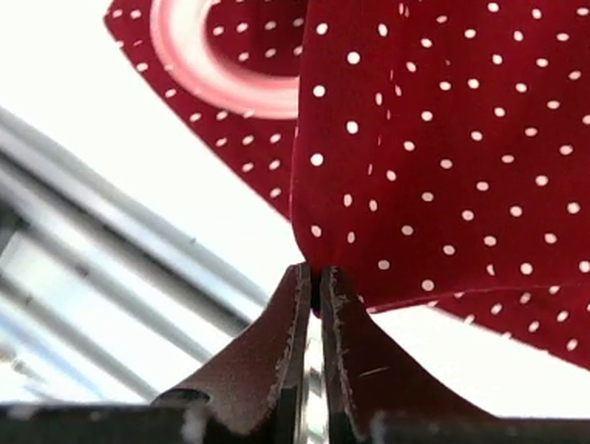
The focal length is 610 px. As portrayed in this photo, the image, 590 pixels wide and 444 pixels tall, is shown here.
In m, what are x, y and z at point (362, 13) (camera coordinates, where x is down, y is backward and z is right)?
(-0.067, -0.200, 0.022)

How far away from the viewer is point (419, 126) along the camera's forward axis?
0.750 ft

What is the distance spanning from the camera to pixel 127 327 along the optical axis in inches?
11.55

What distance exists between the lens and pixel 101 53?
0.316 m

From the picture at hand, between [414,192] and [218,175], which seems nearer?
[414,192]

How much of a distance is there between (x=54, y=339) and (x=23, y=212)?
0.065 m

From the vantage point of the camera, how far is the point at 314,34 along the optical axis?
0.650 feet

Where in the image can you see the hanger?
[181,19]

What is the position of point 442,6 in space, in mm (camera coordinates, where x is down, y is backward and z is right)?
(-82, -236, 57)

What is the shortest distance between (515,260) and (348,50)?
10.0 cm

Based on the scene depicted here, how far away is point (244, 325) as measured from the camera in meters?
0.281

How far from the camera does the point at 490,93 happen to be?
0.233 metres

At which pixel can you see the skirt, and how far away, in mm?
[558,124], 232 mm

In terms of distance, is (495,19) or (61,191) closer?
(495,19)

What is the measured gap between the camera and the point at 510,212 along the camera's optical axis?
0.746ft

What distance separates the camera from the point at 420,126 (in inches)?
9.00

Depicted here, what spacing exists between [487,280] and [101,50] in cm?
22.1

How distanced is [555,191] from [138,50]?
18.4 centimetres
